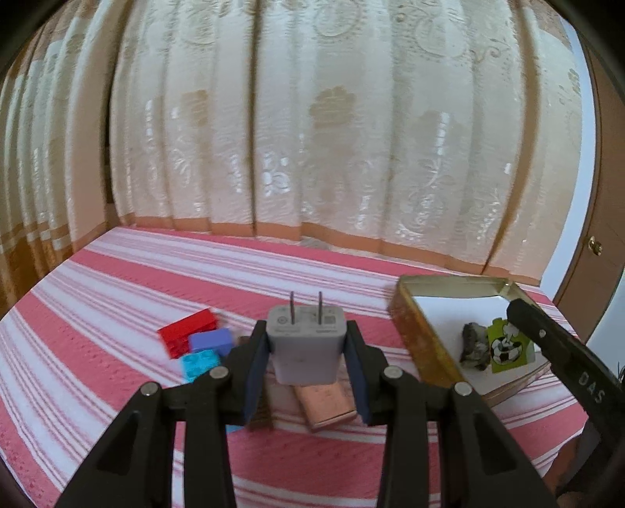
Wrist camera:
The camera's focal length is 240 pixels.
### Which is further off, pixel (357, 251) or pixel (237, 111)?
1: pixel (357, 251)
2: pixel (237, 111)
1

### camera distance: pixel (410, 446) less than pixel (366, 233)?
1: Yes
2: No
1

### Pixel (359, 270) or pixel (149, 315): which one is farther away from the camera?
1: pixel (149, 315)
2: pixel (359, 270)
2

### How far does pixel (236, 314) lie from the point of view of this shot?
1: 56.1 cm
2: 28.0 cm
3: 112.4 cm
4: 225.1 cm
2

### Estimate the real-world distance between pixel (359, 270) and pixel (366, 233).
1: 14.6 cm
2: 7.6 cm
2

